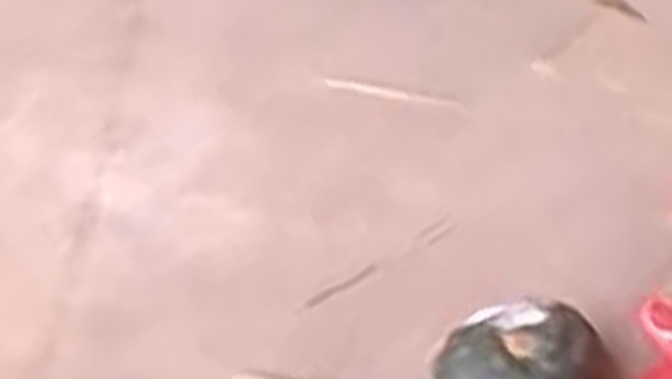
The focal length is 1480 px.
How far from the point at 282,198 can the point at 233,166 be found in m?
0.048

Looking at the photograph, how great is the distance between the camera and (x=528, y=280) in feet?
3.089

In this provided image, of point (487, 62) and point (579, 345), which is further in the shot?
point (487, 62)

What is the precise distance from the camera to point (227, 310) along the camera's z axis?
0.927 m

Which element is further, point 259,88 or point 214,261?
point 259,88

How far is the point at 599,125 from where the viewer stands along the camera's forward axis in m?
1.065

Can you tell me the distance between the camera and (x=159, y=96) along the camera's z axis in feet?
3.529

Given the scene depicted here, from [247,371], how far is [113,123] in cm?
24.6

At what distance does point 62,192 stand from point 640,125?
41.2 centimetres

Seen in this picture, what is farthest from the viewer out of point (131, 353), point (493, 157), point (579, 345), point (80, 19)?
point (80, 19)

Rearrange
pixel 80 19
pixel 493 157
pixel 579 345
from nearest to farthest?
pixel 579 345 → pixel 493 157 → pixel 80 19

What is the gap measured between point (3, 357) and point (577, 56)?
486 mm

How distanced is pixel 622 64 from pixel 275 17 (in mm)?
267

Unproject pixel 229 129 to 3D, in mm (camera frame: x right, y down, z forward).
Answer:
(-76, -42, 1045)

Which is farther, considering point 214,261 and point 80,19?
point 80,19

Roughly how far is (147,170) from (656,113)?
368 mm

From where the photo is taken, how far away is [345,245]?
37.90 inches

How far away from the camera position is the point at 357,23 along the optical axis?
1.125 metres

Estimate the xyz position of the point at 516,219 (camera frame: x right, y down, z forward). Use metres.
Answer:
(0.119, 0.020, 0.981)

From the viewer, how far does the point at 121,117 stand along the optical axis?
1.057 metres

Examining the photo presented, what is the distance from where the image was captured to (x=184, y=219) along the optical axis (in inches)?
38.84

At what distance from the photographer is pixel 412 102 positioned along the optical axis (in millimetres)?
1061

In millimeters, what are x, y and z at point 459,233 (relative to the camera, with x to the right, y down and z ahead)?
(81, 29, 969)
